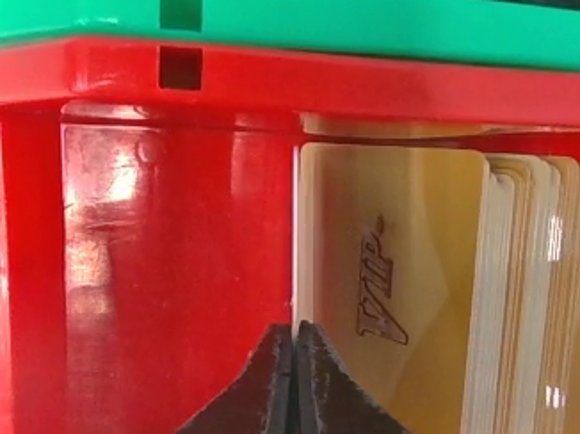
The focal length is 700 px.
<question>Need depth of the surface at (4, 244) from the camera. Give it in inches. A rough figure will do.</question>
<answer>About 6in from the camera.</answer>
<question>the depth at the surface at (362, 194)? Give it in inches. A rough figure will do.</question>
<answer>About 7in.</answer>
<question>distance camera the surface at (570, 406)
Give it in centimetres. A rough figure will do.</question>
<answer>That's 17cm.</answer>
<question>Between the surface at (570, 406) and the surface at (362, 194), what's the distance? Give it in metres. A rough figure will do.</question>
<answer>Estimated: 0.08m.</answer>
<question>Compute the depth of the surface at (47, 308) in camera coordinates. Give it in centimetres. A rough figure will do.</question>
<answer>About 17cm from the camera.</answer>
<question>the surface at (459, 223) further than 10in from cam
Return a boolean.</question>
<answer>false</answer>
